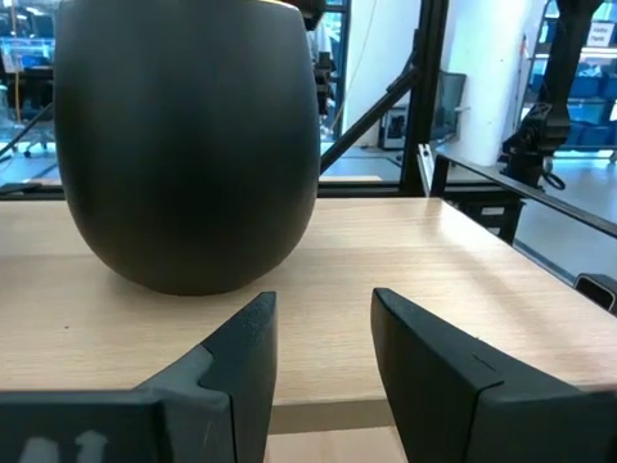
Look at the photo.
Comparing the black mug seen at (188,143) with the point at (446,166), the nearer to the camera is the black mug seen at (188,143).
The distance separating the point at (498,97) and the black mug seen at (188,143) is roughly four hundred eighty-one centimetres.
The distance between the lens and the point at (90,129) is fourteen centimetres.
